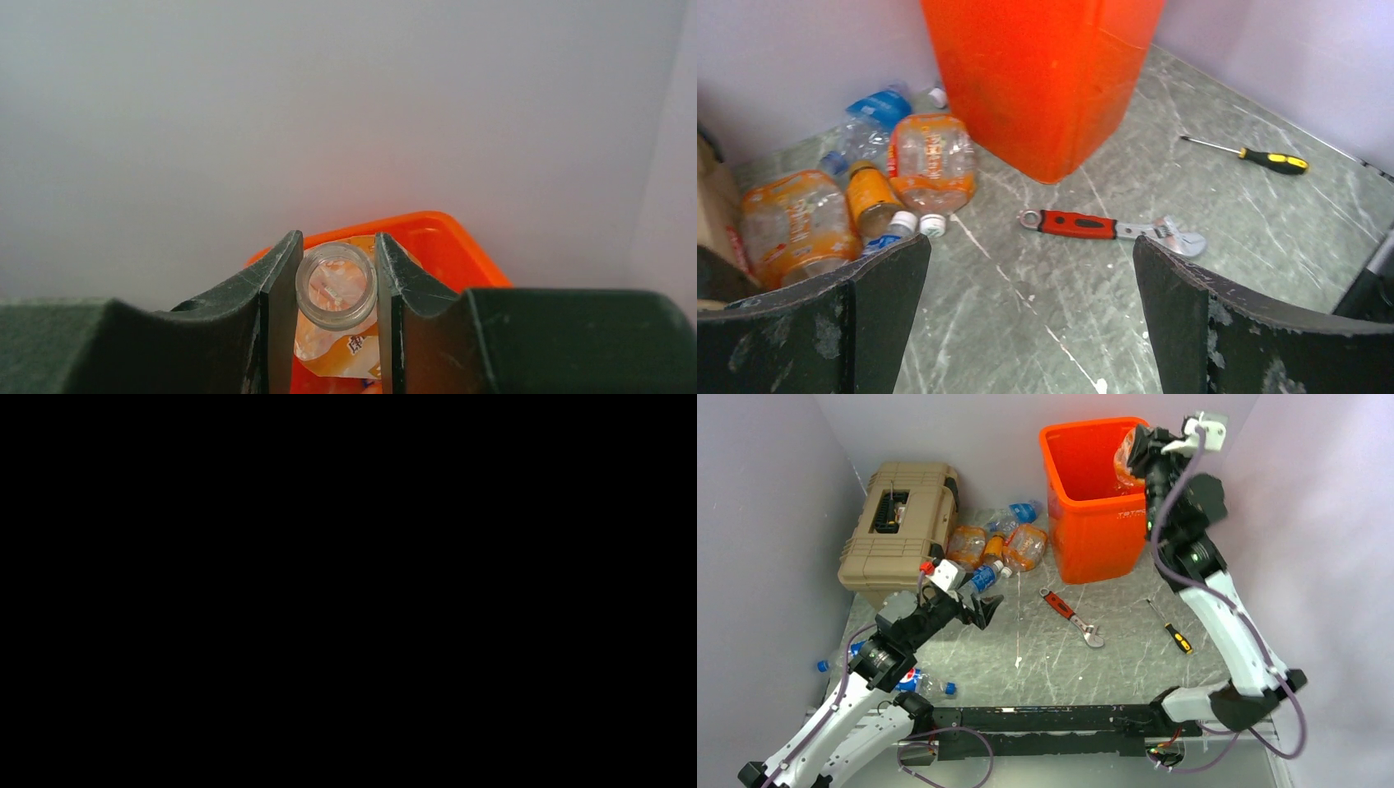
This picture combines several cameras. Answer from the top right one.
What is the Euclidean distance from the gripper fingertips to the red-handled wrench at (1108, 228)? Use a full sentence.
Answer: The gap between the jaw tips and the red-handled wrench at (1108, 228) is about 35.1 cm.
